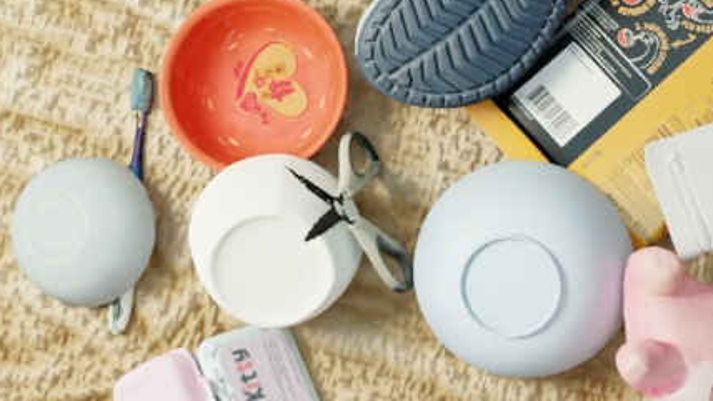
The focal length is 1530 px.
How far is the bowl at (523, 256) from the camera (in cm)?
99.7
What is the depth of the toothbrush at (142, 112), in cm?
106.7
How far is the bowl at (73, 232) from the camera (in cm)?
104.7
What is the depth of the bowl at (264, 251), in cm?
100.9
